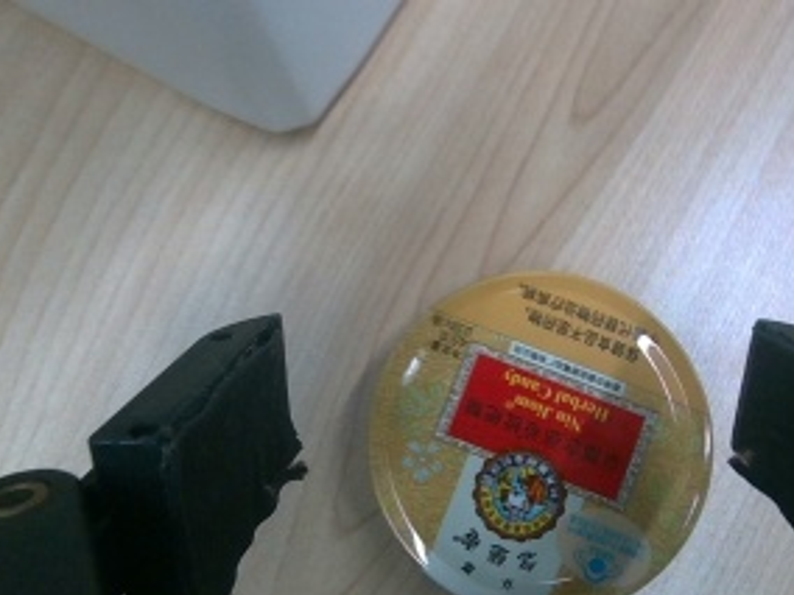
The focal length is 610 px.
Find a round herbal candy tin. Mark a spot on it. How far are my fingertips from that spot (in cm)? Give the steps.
Where the fingertips would meet: pixel (510, 375), depth ≈ 11.4 cm
Round herbal candy tin: pixel (540, 445), depth ≈ 12.1 cm
Forward = object depth − fingertip depth = 12.1 − 11.4 = 0.7 cm
Right of the fingertips ≈ 0.7 cm
Down from the fingertips ≈ 1.4 cm
Total distance = √(forward² + right² + down²) = √(0.7² + 0.7² + 1.4²) = 1.7 cm
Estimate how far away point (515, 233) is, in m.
0.151
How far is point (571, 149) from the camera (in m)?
0.153
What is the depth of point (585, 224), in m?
0.151
